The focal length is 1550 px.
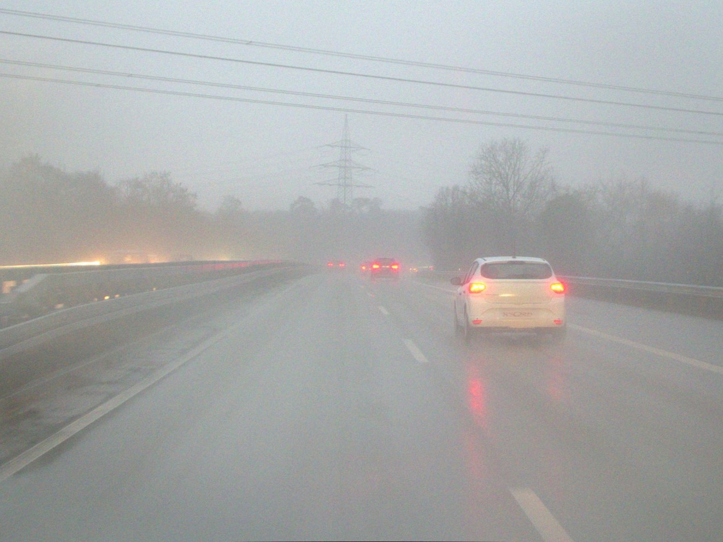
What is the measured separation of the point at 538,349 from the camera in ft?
82.3

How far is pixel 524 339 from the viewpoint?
82.2ft

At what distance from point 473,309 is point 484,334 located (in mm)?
458

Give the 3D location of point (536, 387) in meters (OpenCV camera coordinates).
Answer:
(2.82, 1.87, 25.06)

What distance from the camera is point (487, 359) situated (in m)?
25.2

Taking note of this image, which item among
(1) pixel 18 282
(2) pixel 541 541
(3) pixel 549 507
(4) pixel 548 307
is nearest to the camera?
(2) pixel 541 541

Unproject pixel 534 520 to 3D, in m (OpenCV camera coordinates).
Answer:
(1.02, 1.46, 9.15)

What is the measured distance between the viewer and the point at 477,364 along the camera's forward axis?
25157 millimetres

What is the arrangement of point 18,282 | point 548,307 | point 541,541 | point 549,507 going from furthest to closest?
point 548,307
point 18,282
point 549,507
point 541,541

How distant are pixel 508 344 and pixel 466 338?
68cm

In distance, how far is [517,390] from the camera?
25145mm

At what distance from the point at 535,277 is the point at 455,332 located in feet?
5.15

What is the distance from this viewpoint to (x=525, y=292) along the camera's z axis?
82.3 feet

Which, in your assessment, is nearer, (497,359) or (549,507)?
(549,507)

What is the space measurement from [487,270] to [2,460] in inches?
578

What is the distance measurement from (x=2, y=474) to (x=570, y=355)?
15.7m

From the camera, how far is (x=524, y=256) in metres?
25.2

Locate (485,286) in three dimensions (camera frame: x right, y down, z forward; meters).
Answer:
(2.05, 0.26, 25.43)

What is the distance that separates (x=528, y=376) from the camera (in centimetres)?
2506

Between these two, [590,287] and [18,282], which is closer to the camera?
[18,282]

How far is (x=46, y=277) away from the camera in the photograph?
79.1ft

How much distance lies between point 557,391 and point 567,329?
3.34ft
